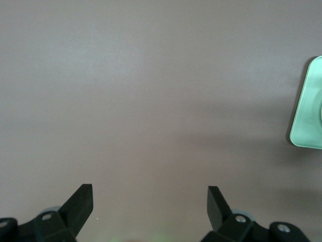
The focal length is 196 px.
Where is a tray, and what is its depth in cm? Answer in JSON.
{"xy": [307, 111], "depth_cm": 57.7}
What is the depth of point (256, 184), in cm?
62.8
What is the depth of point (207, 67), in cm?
55.6
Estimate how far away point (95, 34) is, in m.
0.537
